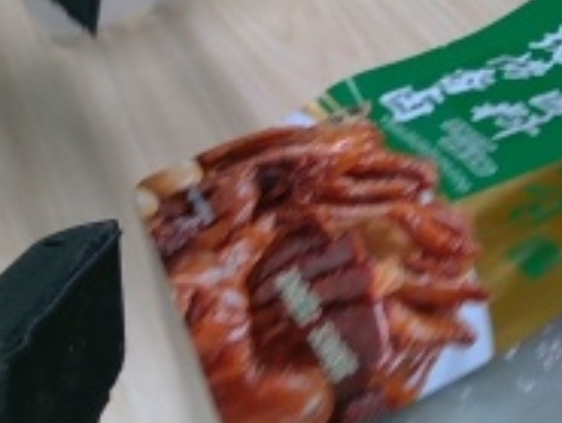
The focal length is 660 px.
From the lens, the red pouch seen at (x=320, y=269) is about 8.2in away.
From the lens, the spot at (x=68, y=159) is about 11.9in away.
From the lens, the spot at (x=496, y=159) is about 9.1in away.
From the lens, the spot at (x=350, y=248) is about 8.3in away.
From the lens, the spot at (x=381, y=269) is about 7.9in away.
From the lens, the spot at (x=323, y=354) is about 7.3in away.
